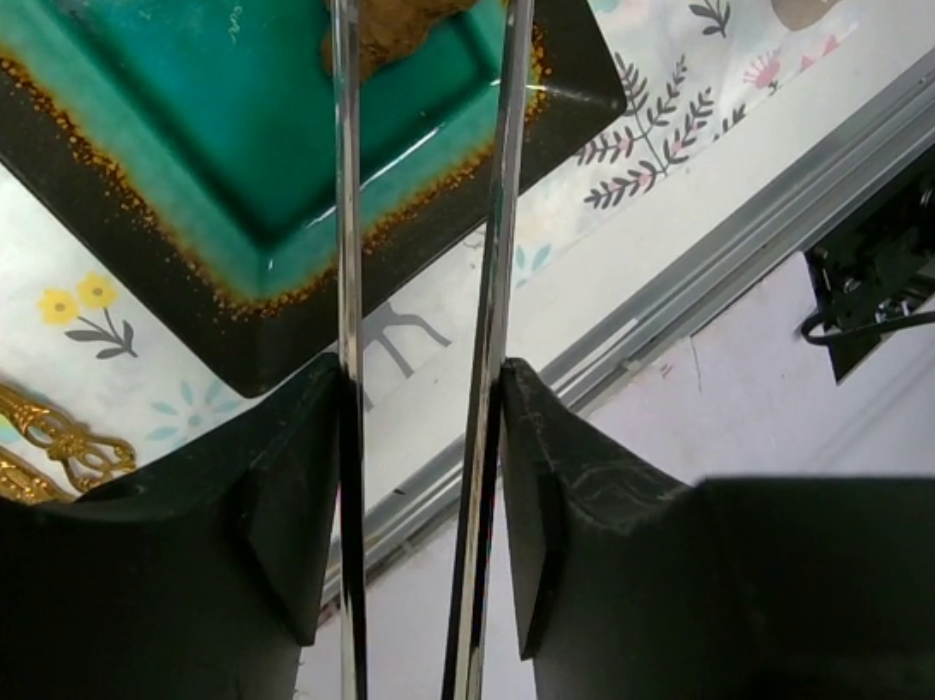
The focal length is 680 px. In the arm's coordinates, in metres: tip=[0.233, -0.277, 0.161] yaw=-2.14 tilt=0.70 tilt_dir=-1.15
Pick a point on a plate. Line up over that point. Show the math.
Plate: at (125, 28)
Where the gripper would land: (290, 241)
Gap right in the image ≈ -0.050 m
Gap up in the image ≈ 0.078 m
Image right, in the arm's axes = (cos(yaw), sin(yaw)) = (cos(-2.14), sin(-2.14)) = (-0.539, -0.842)
Image up, in the arm's axes = (-sin(yaw), cos(yaw)) = (0.842, -0.539)
Move = gap right * image right + gap up * image up = -0.050 * (-0.539, -0.842) + 0.078 * (0.842, -0.539) = (0.093, 0.000) m
New position = tip + move = (0.233, -0.277) + (0.093, 0.000) = (0.326, -0.277) m
Distance to move = sqrt(0.093^2 + 0.000^2) = 0.093 m
Lined up already (within 0.02 m)? 0.093 >= 0.02, so no
